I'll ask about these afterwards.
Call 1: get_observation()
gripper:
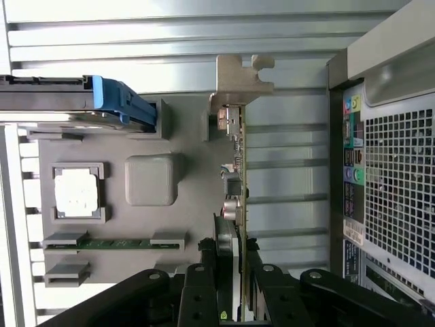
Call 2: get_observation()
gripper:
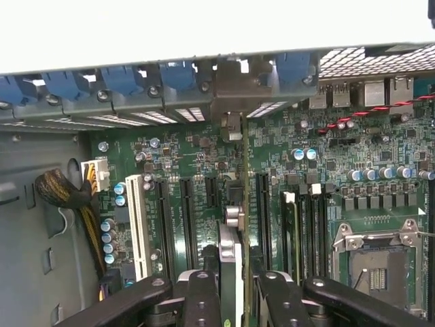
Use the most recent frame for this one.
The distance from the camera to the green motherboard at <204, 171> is 22 cm.
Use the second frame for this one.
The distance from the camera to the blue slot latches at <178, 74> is 9 cm.
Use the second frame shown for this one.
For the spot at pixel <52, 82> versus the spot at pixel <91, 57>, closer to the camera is the spot at pixel <91, 57>.
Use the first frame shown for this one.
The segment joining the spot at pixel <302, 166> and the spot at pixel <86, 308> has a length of 26 cm.
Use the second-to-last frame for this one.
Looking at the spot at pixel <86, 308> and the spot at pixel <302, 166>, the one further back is the spot at pixel <302, 166>.
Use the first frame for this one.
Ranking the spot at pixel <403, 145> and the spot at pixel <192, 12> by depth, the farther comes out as the spot at pixel <192, 12>.
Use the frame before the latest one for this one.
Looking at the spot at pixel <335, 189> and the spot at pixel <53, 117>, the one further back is the spot at pixel <335, 189>.
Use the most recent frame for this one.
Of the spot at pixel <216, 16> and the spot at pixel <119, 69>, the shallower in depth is the spot at pixel <216, 16>.
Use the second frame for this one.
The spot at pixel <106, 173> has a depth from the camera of 21 cm.
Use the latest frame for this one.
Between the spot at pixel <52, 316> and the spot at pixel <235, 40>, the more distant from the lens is the spot at pixel <52, 316>.
